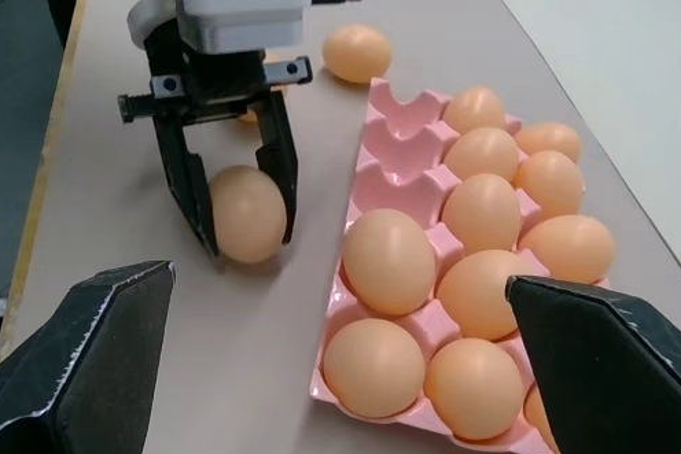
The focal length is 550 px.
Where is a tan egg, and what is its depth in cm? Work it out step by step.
Pixel: (372, 361)
Endpoints: (338, 331), (411, 405)
Apparent size = sqrt((411 - 338)^2 + (405 - 331)^2) = 104 px
Actual size ≈ 4.1 cm
Depth = focal length * actual size / apparent size = 550 * 4.1 / 104 = 21.7 cm
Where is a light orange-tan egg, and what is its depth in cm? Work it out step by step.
Pixel: (574, 246)
Endpoints: (543, 220), (604, 274)
Apparent size = sqrt((604 - 543)^2 + (274 - 220)^2) = 81 px
Actual size ≈ 3.9 cm
Depth = focal length * actual size / apparent size = 550 * 3.9 / 81 = 26.5 cm
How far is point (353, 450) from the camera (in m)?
0.226
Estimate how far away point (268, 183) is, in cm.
26.3
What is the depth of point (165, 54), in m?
0.244
